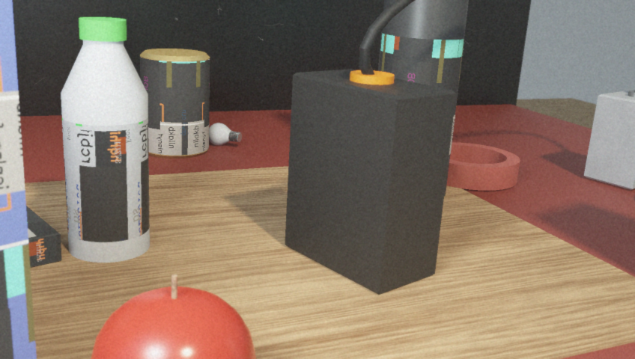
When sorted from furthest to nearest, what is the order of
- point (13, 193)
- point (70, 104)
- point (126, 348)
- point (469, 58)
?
point (469, 58) → point (70, 104) → point (126, 348) → point (13, 193)

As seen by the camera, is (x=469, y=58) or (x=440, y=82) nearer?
(x=440, y=82)

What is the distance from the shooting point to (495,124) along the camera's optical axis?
1024mm

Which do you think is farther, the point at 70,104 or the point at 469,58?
the point at 469,58

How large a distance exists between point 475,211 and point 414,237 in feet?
0.615

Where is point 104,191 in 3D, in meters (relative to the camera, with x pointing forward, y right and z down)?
(0.462, -0.143, 0.008)

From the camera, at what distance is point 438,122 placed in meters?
0.444

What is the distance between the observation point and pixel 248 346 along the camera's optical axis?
29.4 centimetres

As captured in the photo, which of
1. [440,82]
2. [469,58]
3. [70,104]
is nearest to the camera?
[70,104]

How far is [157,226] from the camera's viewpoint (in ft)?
1.796

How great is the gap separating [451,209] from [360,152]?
0.215 m

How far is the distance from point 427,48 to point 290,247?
0.219 meters

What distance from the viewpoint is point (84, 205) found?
18.31 inches

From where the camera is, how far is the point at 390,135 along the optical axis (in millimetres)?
422

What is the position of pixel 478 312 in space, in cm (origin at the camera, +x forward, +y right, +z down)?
(43.8, 10.2, 8.4)

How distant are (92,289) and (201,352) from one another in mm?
190

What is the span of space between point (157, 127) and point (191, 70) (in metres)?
0.071

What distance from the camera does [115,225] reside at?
1.545 feet

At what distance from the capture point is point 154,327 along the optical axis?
27.6cm

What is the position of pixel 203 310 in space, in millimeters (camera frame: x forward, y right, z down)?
(288, -48, 55)

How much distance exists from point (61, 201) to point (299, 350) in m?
0.304

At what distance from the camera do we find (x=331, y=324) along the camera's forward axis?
41.1cm
